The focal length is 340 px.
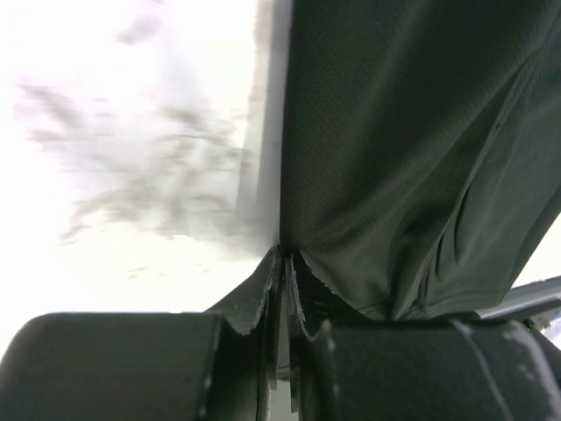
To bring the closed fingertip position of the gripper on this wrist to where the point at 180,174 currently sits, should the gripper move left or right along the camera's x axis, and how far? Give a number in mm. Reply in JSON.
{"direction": "left", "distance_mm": 32}

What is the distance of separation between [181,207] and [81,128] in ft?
0.128

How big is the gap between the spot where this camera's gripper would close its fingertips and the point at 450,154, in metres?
0.090

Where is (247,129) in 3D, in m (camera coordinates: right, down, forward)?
(-0.012, -0.026, 0.110)

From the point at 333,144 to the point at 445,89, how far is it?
49 mm

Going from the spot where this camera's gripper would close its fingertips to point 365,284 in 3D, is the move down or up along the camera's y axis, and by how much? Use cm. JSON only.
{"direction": "down", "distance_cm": 2.3}

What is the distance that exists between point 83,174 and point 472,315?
32.1 centimetres

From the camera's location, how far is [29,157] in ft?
0.292

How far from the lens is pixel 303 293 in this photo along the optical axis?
0.312ft

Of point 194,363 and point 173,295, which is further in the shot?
point 173,295

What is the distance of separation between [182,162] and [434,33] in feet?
0.311

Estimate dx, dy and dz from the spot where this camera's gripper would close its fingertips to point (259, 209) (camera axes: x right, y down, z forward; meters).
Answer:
(-0.008, -0.020, -0.017)

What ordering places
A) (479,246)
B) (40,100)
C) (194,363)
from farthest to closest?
1. (479,246)
2. (40,100)
3. (194,363)

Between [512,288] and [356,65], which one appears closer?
[356,65]

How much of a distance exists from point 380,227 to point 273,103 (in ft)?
0.290

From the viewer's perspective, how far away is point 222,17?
0.088m

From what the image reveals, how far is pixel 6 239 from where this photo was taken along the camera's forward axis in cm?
9.9

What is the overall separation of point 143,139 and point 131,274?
0.055 metres

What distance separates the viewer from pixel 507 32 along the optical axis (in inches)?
4.91

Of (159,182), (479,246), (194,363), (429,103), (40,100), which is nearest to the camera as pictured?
(194,363)

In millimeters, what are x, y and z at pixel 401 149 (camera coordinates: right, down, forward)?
(47, -25, 139)

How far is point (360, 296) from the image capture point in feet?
0.663

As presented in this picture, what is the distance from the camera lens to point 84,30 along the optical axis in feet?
0.255

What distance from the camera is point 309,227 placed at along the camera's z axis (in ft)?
0.480

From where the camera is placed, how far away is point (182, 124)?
0.100m

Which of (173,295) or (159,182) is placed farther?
(173,295)

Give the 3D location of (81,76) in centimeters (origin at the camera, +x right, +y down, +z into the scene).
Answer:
(-5.0, -3.3, 8.3)
